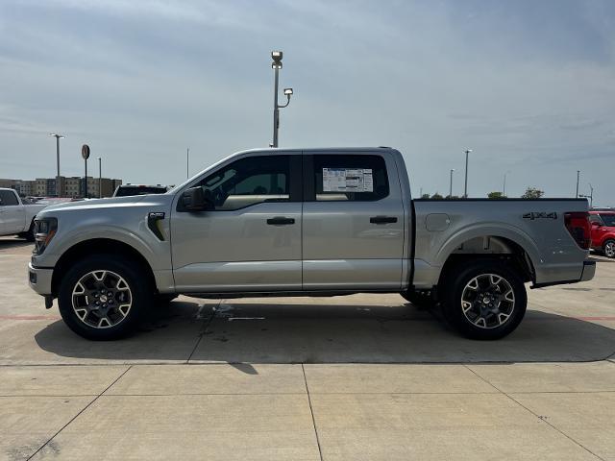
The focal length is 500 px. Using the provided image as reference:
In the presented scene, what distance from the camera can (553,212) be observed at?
570 centimetres

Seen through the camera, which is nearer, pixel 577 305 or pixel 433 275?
pixel 433 275

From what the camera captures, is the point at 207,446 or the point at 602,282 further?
the point at 602,282

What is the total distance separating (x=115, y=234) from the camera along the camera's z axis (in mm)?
5387

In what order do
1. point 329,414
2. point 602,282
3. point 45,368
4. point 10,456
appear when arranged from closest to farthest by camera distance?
point 10,456 → point 329,414 → point 45,368 → point 602,282

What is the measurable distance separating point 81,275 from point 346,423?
3.40 m

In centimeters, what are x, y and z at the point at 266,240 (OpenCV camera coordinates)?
(-45, 11, 547)

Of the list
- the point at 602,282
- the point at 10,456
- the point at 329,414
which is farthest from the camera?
the point at 602,282

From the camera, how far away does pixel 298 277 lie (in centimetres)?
550

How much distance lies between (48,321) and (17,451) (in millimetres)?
3633

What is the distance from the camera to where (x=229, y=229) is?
544 cm

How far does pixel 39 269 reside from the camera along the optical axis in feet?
17.8

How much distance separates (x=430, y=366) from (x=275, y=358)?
154 centimetres

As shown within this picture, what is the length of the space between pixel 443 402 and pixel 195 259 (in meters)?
2.95

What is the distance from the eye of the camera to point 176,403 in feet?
12.8

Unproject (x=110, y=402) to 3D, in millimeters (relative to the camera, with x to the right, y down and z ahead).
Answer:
(-1542, 1353, 3906)

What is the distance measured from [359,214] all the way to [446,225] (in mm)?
997

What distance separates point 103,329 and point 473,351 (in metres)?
4.03

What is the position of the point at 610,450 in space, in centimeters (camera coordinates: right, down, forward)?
(197, 143, 323)

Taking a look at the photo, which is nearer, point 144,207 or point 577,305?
point 144,207

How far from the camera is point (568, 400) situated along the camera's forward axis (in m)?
4.06

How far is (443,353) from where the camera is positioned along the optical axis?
5.28 m

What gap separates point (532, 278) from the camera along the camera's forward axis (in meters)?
5.80
